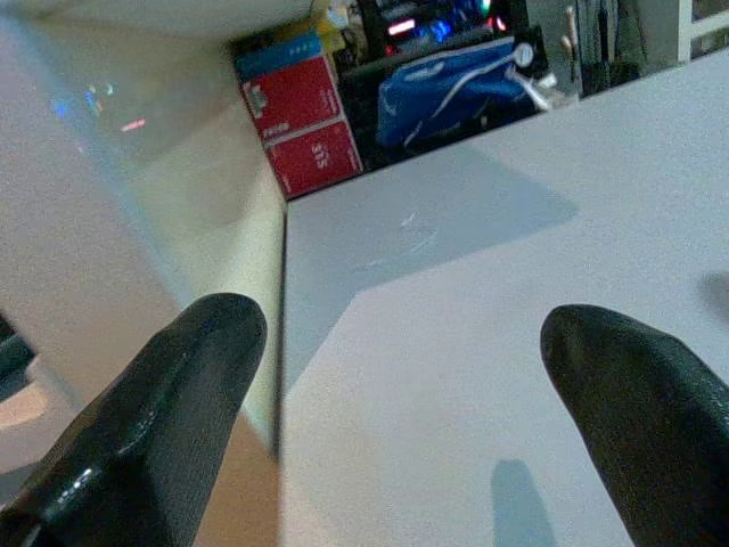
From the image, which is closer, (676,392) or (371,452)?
(676,392)

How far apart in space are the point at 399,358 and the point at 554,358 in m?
0.231

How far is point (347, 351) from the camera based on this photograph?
358 millimetres

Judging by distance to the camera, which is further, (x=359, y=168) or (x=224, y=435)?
(x=359, y=168)

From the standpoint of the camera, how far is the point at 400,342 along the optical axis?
34.6cm

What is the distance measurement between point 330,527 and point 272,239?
0.406 meters

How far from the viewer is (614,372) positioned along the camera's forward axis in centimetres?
8.0

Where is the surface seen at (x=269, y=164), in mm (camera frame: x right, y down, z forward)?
(-170, -184, 775)

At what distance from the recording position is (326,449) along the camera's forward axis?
0.274 meters

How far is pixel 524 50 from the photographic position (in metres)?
1.020

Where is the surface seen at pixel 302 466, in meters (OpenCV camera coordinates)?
(-0.040, 0.111, 0.268)

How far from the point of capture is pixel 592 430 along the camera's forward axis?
8.7 centimetres

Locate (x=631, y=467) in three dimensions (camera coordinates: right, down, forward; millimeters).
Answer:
(42, 31, 75)

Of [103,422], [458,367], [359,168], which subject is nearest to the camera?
[103,422]

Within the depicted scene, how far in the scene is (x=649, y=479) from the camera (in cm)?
7.1

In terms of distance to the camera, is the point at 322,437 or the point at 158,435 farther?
the point at 322,437

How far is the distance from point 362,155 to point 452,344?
646 millimetres

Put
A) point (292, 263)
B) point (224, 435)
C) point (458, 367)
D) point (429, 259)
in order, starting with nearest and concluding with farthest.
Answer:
point (224, 435) < point (458, 367) < point (429, 259) < point (292, 263)

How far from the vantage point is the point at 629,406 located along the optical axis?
2.96 inches

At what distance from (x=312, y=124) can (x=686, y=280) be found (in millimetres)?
610

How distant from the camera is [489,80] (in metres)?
0.810

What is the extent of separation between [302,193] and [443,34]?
0.737m
